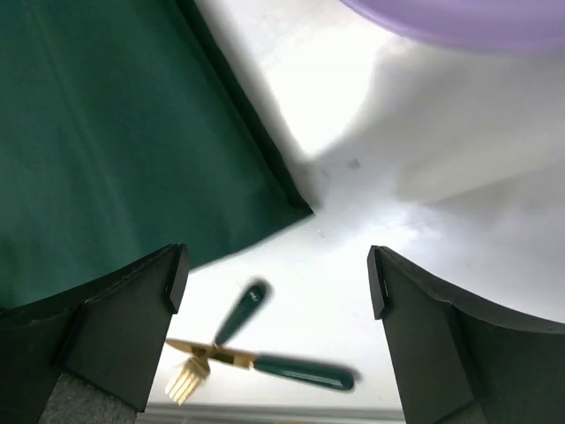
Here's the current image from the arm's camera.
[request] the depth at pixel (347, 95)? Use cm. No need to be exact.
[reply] around 16 centimetres
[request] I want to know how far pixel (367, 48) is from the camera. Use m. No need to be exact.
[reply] around 0.14 metres
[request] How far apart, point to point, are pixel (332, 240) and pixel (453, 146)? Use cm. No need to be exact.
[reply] around 8 centimetres
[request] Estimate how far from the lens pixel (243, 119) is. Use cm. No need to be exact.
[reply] around 19 centimetres
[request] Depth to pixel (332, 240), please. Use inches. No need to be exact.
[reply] around 8 inches
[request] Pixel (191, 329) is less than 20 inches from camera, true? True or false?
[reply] true
